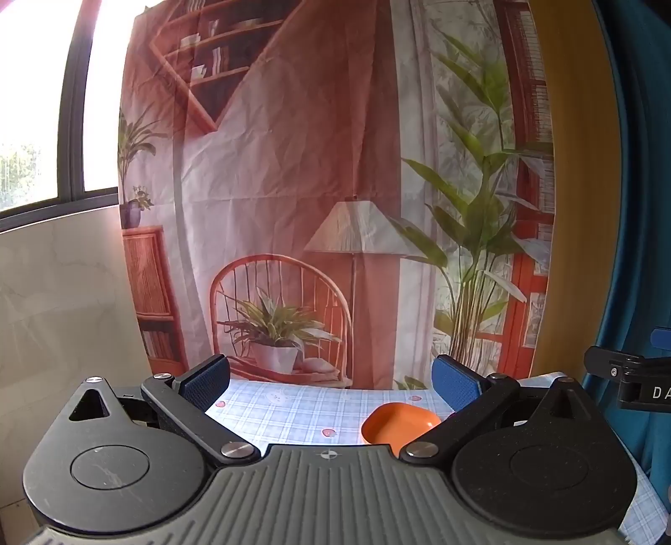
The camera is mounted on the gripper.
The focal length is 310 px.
the spot at [356, 58] camera distance:
0.575 metres
the spot at [300, 349] camera distance:
0.810 metres
the spot at [323, 25] camera distance:
0.558 metres
the spot at [422, 35] camera distance:
0.525 metres
the spot at [265, 35] camera distance:
0.587 metres
